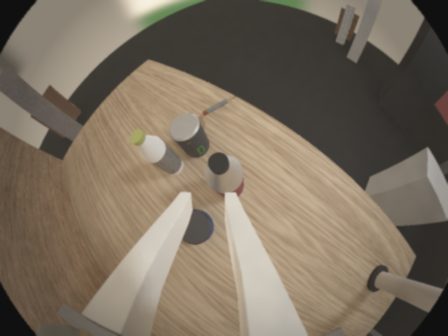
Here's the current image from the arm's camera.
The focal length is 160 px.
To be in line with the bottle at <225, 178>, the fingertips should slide 1.6 cm right.
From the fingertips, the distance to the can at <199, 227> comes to 24.9 cm.
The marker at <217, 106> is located 40.1 cm from the end effector's fingertips.
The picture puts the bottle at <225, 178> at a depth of 23.8 cm.
